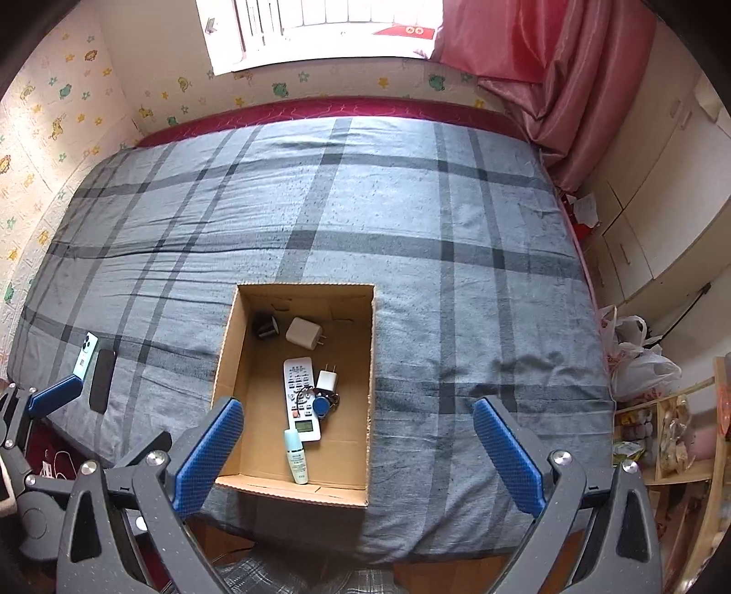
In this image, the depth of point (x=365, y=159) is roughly 684 mm.
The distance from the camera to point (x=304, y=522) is 346 mm.
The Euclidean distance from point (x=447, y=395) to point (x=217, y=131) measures 1279 mm.
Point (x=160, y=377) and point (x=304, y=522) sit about 389 mm from each other.
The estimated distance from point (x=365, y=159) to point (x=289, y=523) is 836 mm.
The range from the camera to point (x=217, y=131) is 897 mm.
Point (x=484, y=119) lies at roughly 867 mm from the camera.
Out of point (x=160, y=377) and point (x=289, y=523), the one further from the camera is point (x=160, y=377).
